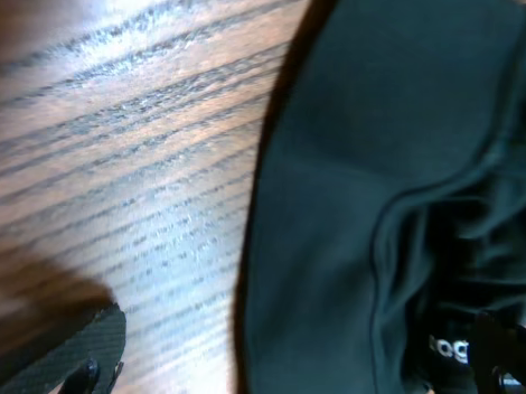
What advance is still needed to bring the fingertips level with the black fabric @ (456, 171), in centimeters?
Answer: 4.6
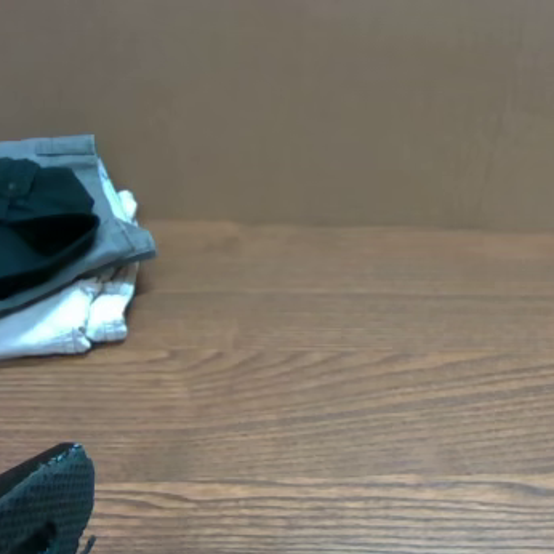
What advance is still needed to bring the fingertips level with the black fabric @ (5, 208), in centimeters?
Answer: 30.3
